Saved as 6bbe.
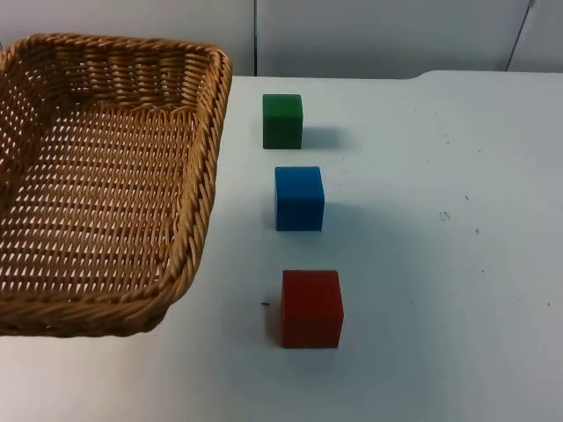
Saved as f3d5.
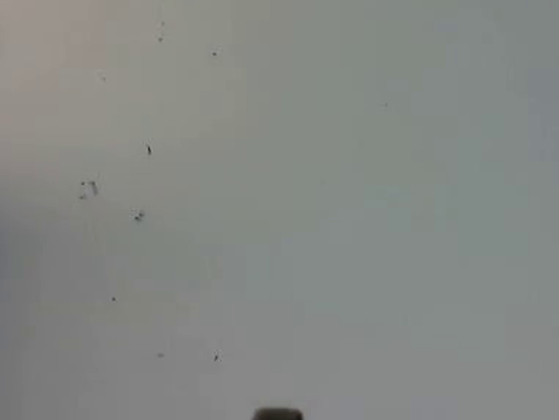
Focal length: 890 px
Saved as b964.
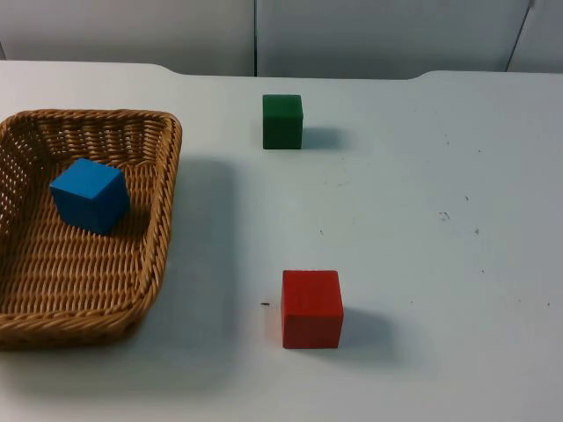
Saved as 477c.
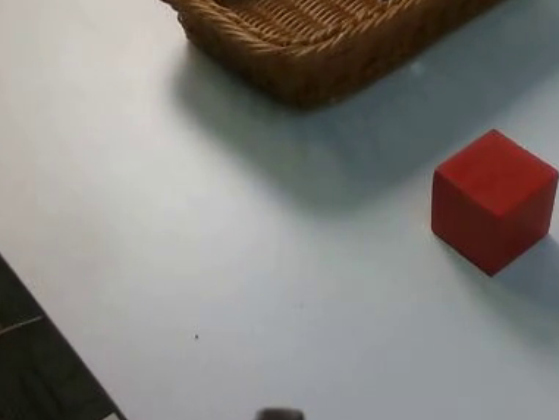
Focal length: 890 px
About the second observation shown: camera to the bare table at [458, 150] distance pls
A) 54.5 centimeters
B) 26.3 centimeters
A

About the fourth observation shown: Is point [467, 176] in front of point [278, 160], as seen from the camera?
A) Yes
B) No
A

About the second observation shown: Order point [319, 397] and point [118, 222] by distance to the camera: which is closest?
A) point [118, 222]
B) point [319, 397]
B

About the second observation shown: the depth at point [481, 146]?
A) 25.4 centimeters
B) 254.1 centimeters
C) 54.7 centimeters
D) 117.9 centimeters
C

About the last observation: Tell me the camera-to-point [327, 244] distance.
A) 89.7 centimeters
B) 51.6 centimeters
B

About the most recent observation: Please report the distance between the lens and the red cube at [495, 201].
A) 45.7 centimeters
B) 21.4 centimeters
A

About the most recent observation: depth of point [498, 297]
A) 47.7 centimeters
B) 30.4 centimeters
A

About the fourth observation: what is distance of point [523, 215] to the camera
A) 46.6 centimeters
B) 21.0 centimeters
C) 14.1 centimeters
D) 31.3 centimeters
A

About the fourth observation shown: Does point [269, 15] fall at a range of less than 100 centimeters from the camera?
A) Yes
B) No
A

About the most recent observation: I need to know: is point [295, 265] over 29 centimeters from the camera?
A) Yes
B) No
A

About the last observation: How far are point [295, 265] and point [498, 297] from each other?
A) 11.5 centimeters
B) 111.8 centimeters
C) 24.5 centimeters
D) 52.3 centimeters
A

